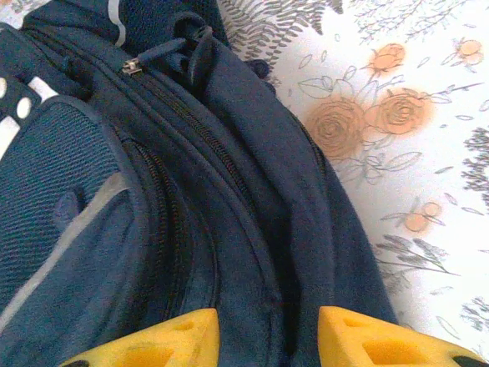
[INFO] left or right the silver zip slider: Left.
